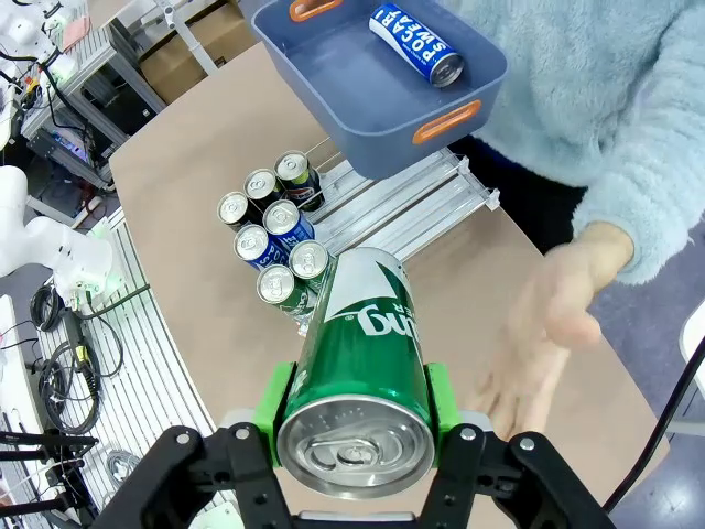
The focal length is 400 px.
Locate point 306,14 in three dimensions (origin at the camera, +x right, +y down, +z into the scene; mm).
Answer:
(-56, -329, 425)

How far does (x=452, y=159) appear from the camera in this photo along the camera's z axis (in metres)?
0.648

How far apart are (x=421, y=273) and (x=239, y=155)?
0.429m

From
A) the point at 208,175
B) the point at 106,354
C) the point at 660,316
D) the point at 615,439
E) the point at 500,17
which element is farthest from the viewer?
the point at 660,316

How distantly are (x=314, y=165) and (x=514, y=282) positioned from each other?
0.403 metres

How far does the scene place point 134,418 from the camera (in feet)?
2.576

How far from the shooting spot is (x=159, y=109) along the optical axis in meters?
1.709

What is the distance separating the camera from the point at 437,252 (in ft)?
2.009

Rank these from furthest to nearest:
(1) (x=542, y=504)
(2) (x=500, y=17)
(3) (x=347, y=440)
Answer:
1. (2) (x=500, y=17)
2. (3) (x=347, y=440)
3. (1) (x=542, y=504)

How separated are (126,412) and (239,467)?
2.979 ft

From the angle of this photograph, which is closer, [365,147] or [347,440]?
[347,440]

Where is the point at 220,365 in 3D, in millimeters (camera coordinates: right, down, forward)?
(-221, 153, 637)

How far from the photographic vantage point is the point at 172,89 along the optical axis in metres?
1.746

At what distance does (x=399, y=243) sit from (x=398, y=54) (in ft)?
0.952

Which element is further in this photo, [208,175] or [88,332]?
[88,332]

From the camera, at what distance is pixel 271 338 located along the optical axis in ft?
2.071

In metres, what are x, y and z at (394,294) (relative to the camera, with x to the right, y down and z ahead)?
(0.018, 0.008, 0.166)

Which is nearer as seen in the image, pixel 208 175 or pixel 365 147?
pixel 365 147

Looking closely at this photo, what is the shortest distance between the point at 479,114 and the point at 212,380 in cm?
57.1

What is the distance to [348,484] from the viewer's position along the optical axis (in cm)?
11.5

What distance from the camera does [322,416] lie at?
10.5 centimetres

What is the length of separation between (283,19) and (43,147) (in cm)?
175.5

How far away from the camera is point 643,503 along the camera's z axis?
1.064 metres
